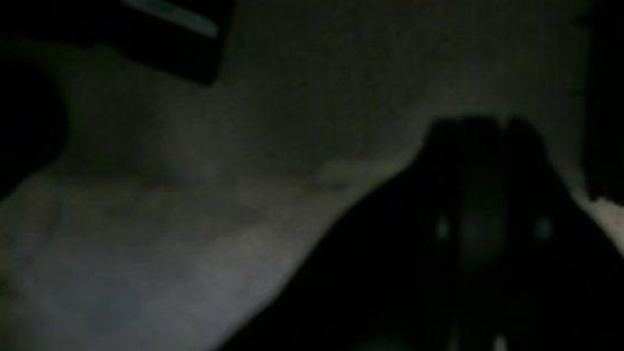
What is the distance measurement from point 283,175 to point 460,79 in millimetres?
232

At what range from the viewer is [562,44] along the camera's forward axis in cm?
57.1

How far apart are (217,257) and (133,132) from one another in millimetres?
181

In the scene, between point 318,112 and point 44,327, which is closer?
point 318,112

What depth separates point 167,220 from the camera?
0.793m

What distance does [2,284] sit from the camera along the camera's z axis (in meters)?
0.906

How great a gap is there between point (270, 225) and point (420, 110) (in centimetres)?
23.9

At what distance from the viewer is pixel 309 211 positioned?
0.740 m

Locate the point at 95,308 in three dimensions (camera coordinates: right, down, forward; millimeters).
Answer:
(-275, 177, 898)

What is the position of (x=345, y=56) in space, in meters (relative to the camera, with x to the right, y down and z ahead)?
(0.036, -0.119, 0.632)

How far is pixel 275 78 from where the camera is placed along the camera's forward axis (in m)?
0.663

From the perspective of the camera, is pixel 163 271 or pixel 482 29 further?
pixel 163 271

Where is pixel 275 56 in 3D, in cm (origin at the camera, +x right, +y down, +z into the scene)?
(-3.2, -11.9, 65.1)

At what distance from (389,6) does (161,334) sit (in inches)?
21.97

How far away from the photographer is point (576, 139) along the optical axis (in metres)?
0.619

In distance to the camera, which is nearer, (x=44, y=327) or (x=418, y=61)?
(x=418, y=61)

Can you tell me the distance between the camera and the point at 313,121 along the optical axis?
26.73 inches

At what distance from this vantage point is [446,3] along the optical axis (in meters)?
0.580

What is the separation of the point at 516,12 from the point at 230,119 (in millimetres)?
321

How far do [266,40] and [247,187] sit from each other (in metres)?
0.180

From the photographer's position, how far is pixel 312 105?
2.197ft
